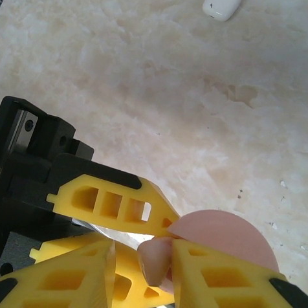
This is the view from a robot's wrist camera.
If the end effector wanted to touch the pale pink bean-shaped earbud at [154, 264], how should it shift along each of its own axes? (Unit: centimetres) right 0.4 cm, then down 0.4 cm, then back 0.2 cm
Depth estimate for the round pink charging case at [227, 232], please. (Unit: centimetres) roughly 10.2 cm
How much left-right adjustment before the fingers are lined up with the round pink charging case at [227, 232]? (Unit: centimetres) right 3.4 cm
